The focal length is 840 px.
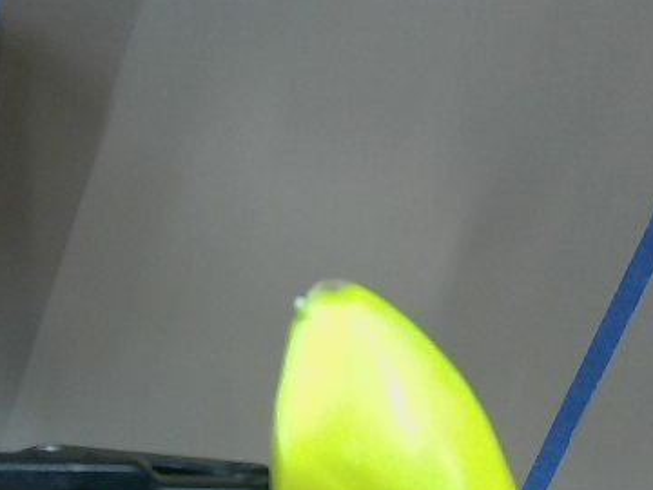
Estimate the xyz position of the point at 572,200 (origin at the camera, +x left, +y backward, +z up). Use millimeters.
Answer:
(-105, -354, 19)

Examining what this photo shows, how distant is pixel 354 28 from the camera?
0.402 m

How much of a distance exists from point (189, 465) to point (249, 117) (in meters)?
0.305

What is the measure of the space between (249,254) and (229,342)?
46mm

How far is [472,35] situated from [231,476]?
0.936 ft

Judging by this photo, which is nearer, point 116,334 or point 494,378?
point 494,378

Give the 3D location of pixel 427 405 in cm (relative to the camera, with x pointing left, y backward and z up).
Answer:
(-1.5, -12.0, -2.3)

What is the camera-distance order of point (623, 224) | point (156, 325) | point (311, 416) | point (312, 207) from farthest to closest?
1. point (156, 325)
2. point (312, 207)
3. point (623, 224)
4. point (311, 416)

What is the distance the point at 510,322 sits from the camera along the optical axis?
1.196ft

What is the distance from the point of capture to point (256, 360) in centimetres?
42.3

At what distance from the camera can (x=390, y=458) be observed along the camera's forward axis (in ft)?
0.384

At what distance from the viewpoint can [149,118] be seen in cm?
45.6

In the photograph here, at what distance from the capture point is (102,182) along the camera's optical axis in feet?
1.539

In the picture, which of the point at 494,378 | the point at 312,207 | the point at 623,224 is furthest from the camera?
the point at 312,207

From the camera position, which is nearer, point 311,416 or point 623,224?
point 311,416

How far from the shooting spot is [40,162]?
49.0 cm

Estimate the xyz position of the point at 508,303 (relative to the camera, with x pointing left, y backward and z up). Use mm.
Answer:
(-80, -365, -26)

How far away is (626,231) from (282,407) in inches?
10.04

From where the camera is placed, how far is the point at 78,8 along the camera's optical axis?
478 millimetres

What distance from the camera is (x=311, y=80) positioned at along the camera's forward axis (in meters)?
0.412

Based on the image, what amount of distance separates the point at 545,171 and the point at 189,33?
20.1 cm

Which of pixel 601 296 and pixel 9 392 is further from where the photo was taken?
pixel 9 392

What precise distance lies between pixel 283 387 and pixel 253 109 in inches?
12.28
